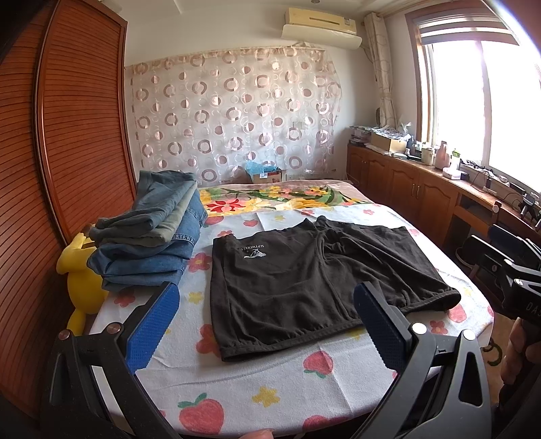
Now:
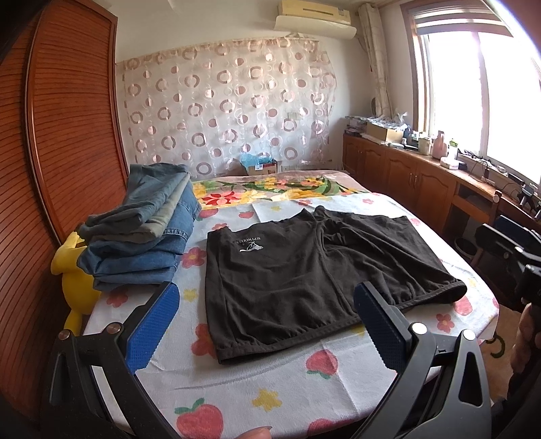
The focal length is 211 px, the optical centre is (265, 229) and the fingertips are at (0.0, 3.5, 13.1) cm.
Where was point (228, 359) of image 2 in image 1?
[231, 357]
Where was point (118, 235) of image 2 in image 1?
[129, 238]
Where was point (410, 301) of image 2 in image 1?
[405, 307]
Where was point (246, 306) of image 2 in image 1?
[249, 309]
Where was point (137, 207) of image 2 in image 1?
[148, 213]
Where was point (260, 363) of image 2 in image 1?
[260, 361]
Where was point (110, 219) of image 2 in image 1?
[121, 223]
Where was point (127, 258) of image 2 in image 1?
[136, 260]
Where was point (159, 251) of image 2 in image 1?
[168, 255]
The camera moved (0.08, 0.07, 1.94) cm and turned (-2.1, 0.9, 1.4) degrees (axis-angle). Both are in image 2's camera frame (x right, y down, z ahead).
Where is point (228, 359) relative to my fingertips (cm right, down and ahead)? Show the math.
Match in image 1: (231, 357)
Lens distortion: too large to triangulate
Depth ≈ 20.1 cm
Right of the camera ≈ -4.1 cm
Down from the camera ≈ 14.6 cm
Offset = (right, down, depth) - fingertips = (-4.1, 14.6, 20.1) - (0.0, 3.5, 13.1) = (-4.1, 11.1, 7.0) cm
Between the fingers? no
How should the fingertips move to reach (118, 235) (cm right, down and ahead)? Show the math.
Match in image 1: (129, 238)
Lens distortion: too large to triangulate
Depth ≈ 25.8 cm
Right of the camera ≈ -21.7 cm
Down from the camera ≈ 0.9 cm
Offset = (right, down, depth) - fingertips = (-21.7, 0.9, 25.8) - (0.0, 3.5, 13.1) = (-21.7, -2.6, 12.7) cm
Between the fingers? no
